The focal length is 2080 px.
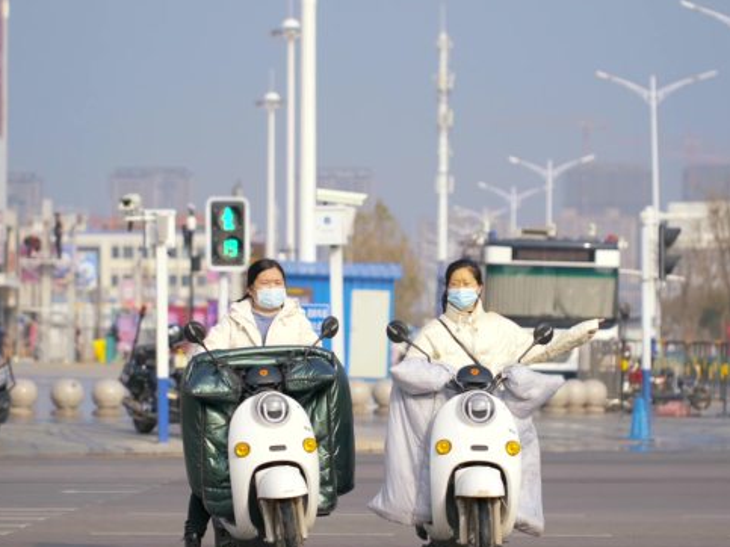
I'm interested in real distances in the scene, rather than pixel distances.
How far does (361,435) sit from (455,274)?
18.7m

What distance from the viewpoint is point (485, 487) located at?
11.2 meters

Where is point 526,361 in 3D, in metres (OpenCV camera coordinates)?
(0.95, 0.52, 12.26)

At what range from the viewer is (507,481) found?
1131 centimetres

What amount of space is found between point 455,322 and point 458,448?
50.3 inches

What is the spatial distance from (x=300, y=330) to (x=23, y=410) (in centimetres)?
2466

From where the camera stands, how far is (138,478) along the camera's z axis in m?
22.5

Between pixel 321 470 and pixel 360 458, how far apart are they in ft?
49.9

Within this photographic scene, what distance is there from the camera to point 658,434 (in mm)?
33867

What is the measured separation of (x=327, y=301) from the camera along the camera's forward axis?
39.5 m

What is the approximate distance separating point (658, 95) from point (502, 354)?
58136 millimetres

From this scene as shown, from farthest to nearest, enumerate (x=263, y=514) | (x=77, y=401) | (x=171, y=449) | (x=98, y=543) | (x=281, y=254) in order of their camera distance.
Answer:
(x=281, y=254), (x=77, y=401), (x=171, y=449), (x=98, y=543), (x=263, y=514)

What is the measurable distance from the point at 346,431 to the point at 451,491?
1022mm

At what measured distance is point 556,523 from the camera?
17.0 metres

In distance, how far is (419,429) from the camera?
1182 centimetres

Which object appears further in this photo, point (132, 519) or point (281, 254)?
point (281, 254)

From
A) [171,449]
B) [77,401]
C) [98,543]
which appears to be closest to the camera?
[98,543]

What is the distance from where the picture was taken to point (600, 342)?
4406 cm

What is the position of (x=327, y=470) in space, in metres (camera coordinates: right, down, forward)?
(-0.22, 1.15, 12.11)

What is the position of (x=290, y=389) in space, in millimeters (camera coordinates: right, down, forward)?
(-426, 666, 11987)

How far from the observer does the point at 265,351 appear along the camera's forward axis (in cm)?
1206

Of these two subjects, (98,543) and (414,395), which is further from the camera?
(98,543)

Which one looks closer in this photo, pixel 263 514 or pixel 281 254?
pixel 263 514
